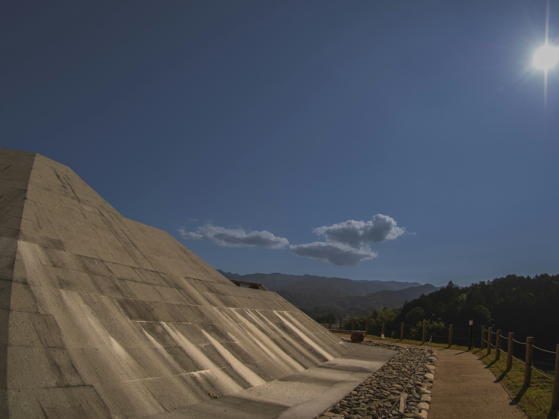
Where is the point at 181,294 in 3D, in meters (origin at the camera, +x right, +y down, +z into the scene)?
(-3.17, 2.79, 11.22)

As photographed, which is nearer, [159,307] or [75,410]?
[75,410]

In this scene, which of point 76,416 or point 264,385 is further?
point 264,385

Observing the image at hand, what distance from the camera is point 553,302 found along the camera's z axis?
67306 mm

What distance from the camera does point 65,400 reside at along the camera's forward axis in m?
5.33

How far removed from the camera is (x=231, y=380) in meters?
8.35

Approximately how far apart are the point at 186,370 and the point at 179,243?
35.2 ft

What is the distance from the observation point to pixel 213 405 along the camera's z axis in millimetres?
6941

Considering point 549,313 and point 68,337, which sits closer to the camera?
point 68,337

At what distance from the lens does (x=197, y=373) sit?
784cm

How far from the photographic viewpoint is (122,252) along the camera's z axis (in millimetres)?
11282

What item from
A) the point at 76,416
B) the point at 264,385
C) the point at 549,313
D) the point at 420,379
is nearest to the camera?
the point at 76,416

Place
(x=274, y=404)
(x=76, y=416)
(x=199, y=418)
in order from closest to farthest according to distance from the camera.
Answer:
(x=76, y=416), (x=199, y=418), (x=274, y=404)

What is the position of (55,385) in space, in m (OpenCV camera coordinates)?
(-3.51, 2.79, 5.45)

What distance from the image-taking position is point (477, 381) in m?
10.6

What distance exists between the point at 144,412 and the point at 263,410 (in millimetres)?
2341

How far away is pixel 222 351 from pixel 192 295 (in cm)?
290

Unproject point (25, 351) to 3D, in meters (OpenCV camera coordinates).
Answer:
(-4.08, 2.30, 5.63)

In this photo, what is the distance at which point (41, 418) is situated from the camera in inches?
192

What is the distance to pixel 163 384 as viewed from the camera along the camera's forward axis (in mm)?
6866

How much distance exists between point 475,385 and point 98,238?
12597mm

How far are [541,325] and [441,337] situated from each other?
2256 inches

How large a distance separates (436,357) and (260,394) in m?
13.3
